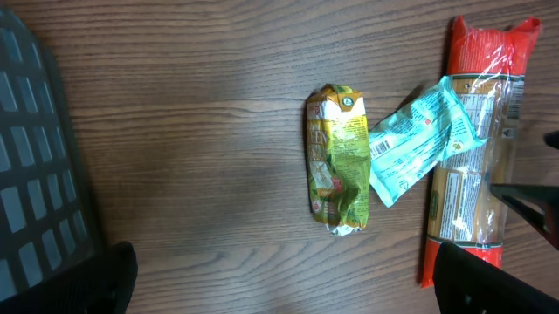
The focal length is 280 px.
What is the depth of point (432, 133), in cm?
29.6
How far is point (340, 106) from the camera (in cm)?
25.3
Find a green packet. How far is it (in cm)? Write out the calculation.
Pixel: (338, 153)
Edges: (334, 84), (343, 235)
Size in the image = √((343 - 334)² + (235 - 84)²) = 151 px
Real size ≈ 14.4 cm
Depth = focal length · real size / size in the image = 280 · 14.4 / 151 = 26.7 cm
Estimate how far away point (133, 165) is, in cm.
28.5
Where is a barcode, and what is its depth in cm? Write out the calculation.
Pixel: (517, 91)
Edges: (512, 118), (518, 81)
Size in the image = √((518 - 512)² + (118 - 81)²) = 37 px
Real size ≈ 3.8 cm
Depth = focal length · real size / size in the image = 280 · 3.8 / 37 = 28.8 cm
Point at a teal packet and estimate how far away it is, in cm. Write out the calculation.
Pixel: (425, 133)
Edges: (397, 111), (434, 166)
Size in the image = √((434 - 397)² + (166 - 111)²) = 66 px
Real size ≈ 7.1 cm
Depth = focal length · real size / size in the image = 280 · 7.1 / 66 = 30.1 cm
